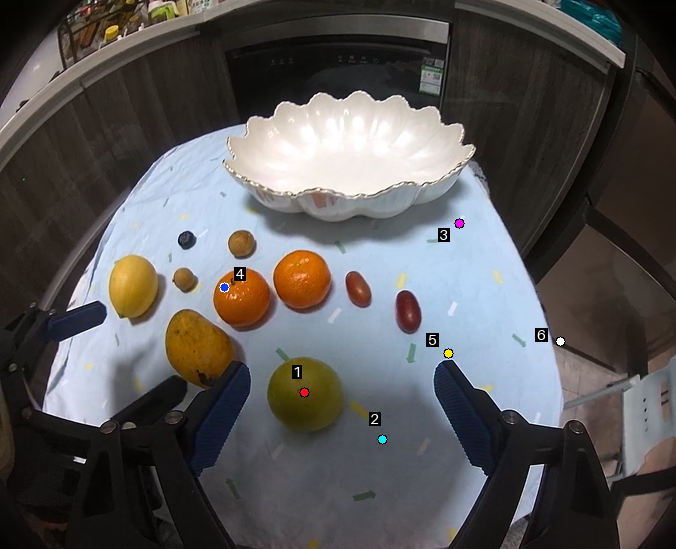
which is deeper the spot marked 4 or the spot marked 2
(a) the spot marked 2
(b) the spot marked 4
(b) the spot marked 4
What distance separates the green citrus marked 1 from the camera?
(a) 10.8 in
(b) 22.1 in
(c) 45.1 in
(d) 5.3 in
(d) 5.3 in
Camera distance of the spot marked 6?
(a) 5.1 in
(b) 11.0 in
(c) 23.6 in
(c) 23.6 in
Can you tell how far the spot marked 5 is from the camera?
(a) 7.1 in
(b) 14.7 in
(a) 7.1 in
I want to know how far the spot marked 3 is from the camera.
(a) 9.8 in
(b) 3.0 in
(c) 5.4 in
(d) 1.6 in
(a) 9.8 in
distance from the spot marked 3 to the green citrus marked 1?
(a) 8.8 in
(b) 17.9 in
(a) 8.8 in
